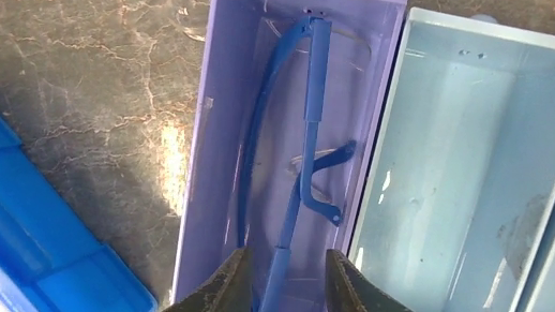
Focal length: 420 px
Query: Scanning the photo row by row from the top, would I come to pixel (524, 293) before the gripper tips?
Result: No.
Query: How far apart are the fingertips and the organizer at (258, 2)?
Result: Approximately 122 mm.
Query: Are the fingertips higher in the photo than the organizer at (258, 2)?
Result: No.
